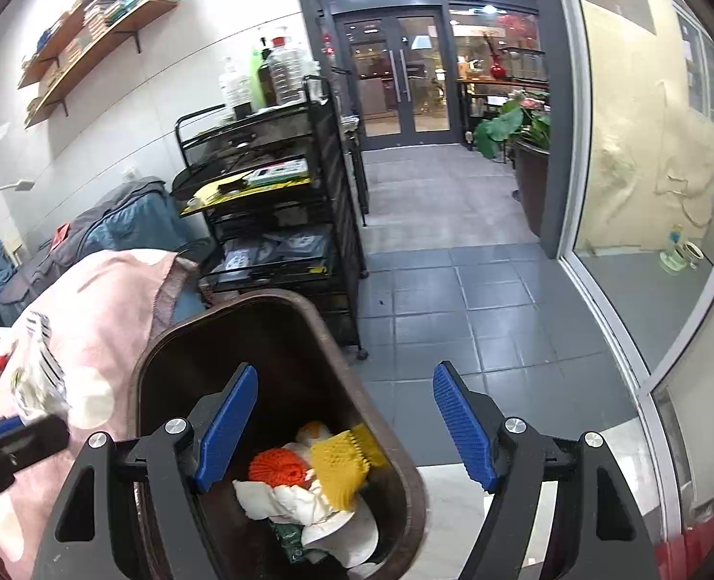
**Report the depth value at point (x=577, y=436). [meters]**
~0.625m

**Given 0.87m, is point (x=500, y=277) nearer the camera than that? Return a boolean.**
False

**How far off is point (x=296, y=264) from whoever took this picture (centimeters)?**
~71.6cm

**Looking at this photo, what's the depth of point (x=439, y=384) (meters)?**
~0.113m

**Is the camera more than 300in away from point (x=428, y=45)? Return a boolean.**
False

